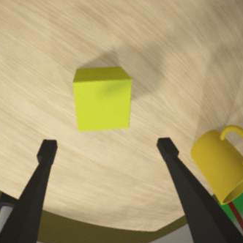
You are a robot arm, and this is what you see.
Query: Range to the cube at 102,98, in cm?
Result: approx. 13.1 cm
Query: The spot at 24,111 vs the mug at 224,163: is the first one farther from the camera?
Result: no
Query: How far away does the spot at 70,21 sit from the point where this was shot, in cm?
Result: approx. 13.1 cm
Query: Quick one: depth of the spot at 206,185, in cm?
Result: approx. 37.3 cm
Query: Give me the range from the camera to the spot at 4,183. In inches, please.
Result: approx. 9.5 in
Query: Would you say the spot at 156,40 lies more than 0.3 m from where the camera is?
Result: no
